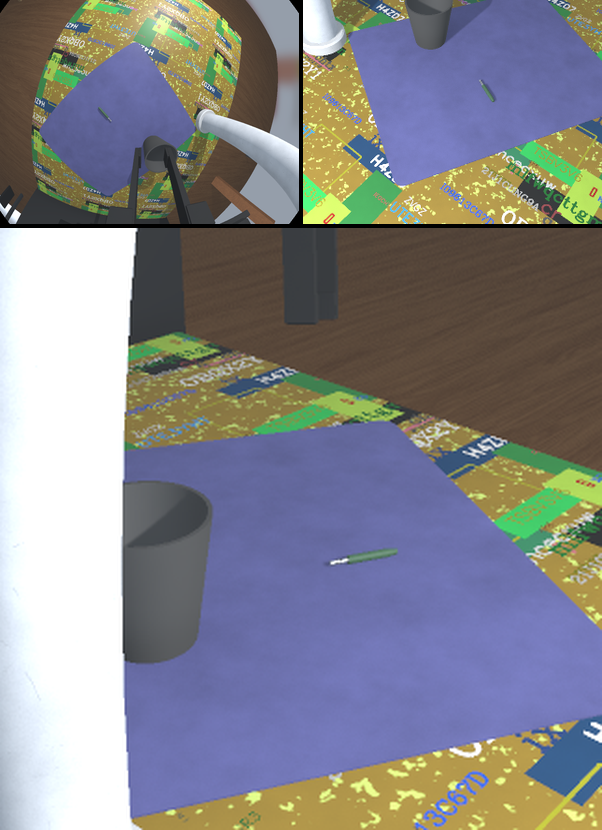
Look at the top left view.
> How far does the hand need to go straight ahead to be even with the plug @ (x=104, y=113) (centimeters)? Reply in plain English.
17.8 cm in the pointing direction.
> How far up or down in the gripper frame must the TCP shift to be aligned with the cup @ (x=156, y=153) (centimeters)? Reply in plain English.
14.0 cm down in the wrist view.
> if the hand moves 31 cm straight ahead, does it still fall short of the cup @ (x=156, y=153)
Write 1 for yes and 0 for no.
0
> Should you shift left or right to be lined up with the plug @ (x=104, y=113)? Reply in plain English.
The answer is left.
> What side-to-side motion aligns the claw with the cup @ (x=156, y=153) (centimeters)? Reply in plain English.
2.5 cm to the right, approximately.
